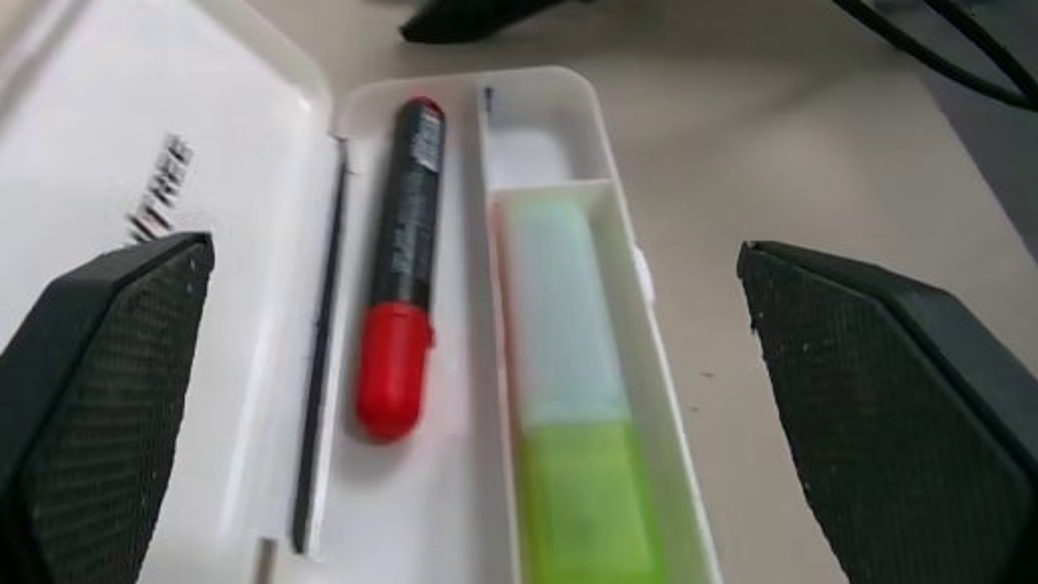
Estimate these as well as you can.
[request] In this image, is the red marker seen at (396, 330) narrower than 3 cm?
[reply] Yes.
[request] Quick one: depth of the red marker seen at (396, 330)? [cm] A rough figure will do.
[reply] Roughly 21 cm.
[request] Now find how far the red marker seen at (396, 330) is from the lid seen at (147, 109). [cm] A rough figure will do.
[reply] Roughly 9 cm.
